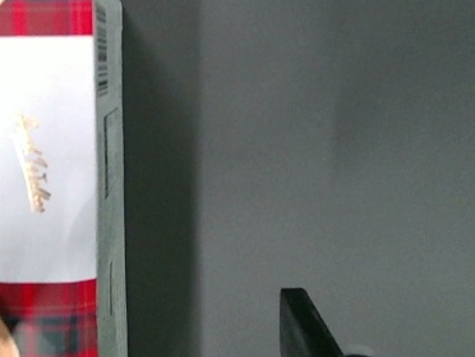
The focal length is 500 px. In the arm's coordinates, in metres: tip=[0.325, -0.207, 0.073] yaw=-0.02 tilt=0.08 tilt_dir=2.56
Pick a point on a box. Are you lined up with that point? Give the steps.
Box: pixel (40, 188)
Going straight down, the gripper lands at: (152, 223)
Error right in the image ≈ -0.025 m
Error up in the image ≈ 0.038 m
Image right, in the arm's axes = (cos(yaw), sin(yaw)) = (cos(-0.02), sin(-0.02)) = (1.000, -0.020)
Image up, in the arm's axes = (-sin(yaw), cos(yaw)) = (0.020, 1.000)
Move = error right × image right + error up × image up = -0.025 × (1.000, -0.020) + 0.038 × (0.020, 1.000) = (-0.024, 0.038) m
New position = tip + move = (0.325, -0.207) + (-0.024, 0.038) = (0.301, -0.169) m
Distance to move = √((-0.024)² + 0.038²) = 0.045 m
Lined up (within 0.02 m)? 0.045 ≥ 0.02, so no
